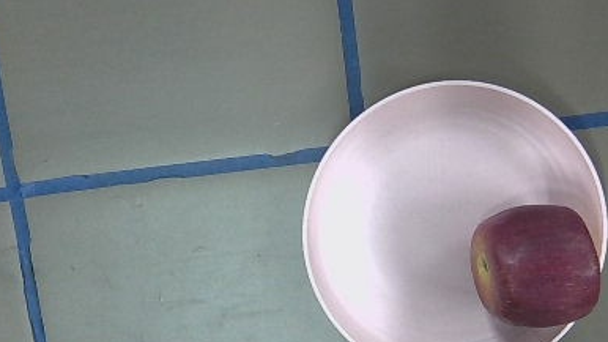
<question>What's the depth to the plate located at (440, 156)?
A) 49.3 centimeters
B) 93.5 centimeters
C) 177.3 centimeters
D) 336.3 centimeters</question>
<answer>A)</answer>
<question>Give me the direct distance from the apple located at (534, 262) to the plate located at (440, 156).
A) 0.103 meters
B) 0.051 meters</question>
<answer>A)</answer>
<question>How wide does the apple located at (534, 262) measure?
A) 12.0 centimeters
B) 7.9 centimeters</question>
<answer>B)</answer>
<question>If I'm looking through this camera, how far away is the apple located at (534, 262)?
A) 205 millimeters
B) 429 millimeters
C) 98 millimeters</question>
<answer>B)</answer>
